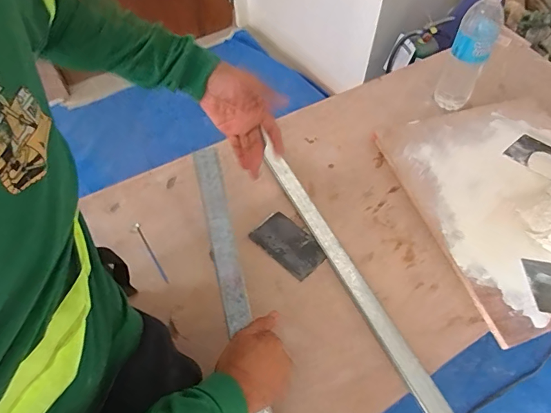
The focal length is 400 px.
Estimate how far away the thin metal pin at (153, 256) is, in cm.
71.5
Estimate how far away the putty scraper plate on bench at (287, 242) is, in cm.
73.3
